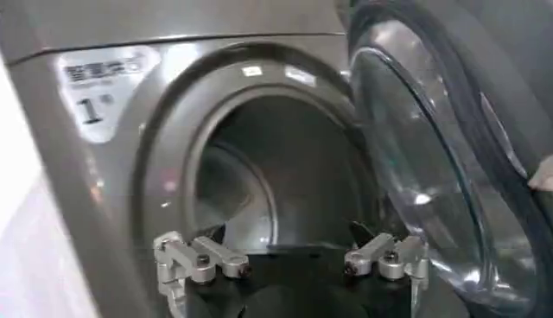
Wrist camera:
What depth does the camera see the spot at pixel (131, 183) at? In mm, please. 360 millimetres.
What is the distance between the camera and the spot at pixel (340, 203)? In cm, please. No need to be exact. Close to 61 centimetres.
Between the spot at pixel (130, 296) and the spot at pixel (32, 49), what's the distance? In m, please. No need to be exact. approx 0.32 metres
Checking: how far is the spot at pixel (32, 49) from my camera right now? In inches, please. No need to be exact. Depth: 14 inches.
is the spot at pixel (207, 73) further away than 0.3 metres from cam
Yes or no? yes
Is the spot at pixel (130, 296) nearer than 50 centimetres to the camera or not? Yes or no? yes
